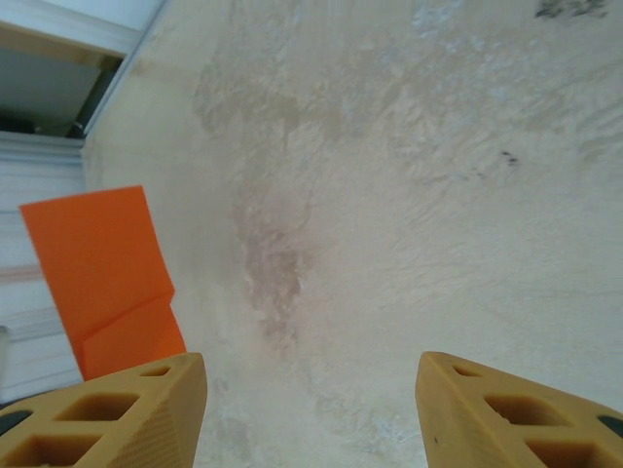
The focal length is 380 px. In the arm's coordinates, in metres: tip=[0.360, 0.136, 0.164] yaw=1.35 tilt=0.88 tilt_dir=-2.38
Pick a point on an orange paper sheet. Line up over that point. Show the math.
Orange paper sheet: pixel (93, 239)
Where the gripper would land: (519, 292)
Error right in the image ≈ -0.255 m
Error up in the image ≈ 0.023 m
Image right, in the arm's axes = (cos(yaw), sin(yaw)) = (cos(1.35), sin(1.35)) = (0.219, 0.976)
Image up, in the arm's axes = (-sin(yaw), cos(yaw)) = (-0.976, 0.219)
Move = error right × image right + error up × image up = -0.255 × (0.219, 0.976) + 0.023 × (-0.976, 0.219) = (-0.078, -0.244) m
Goal = tip + move = (0.360, 0.136) + (-0.078, -0.244) = (0.282, -0.108) m
Distance to move = √((-0.078)² + (-0.244)²) = 0.256 m
Already lined up (within 0.02 m)? 0.256 ≥ 0.02, so no
